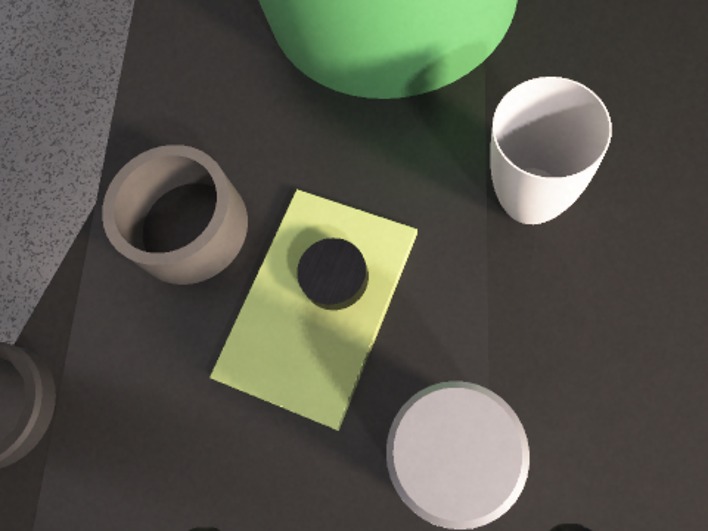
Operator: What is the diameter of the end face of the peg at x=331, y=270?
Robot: 5.0 centimeters.
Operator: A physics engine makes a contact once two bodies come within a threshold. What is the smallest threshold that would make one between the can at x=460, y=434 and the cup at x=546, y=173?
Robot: 12.7 centimeters.
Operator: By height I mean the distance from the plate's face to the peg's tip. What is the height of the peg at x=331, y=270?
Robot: 1.7 centimeters.
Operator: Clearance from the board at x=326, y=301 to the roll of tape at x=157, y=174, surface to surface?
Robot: 2.4 centimeters.
